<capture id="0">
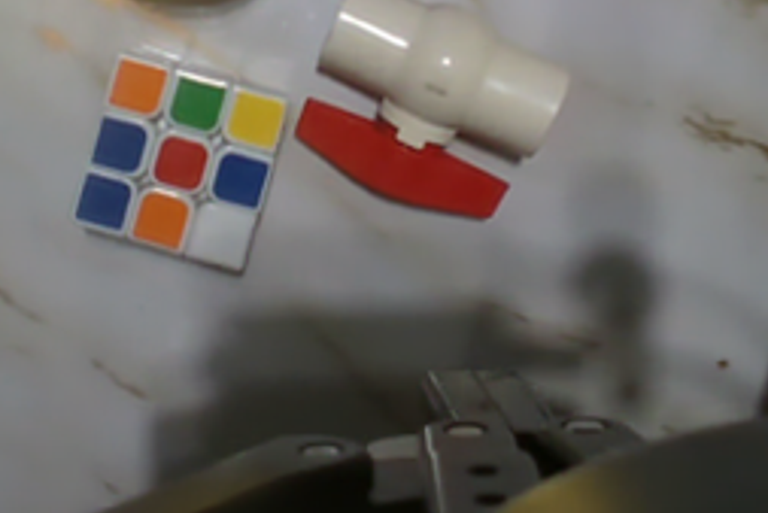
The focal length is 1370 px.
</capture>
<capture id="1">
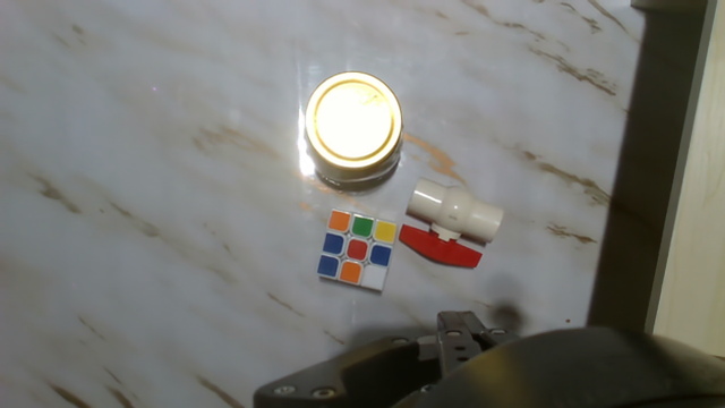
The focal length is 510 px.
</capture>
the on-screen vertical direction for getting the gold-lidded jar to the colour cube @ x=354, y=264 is down
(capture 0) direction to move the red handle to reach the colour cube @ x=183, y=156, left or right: left
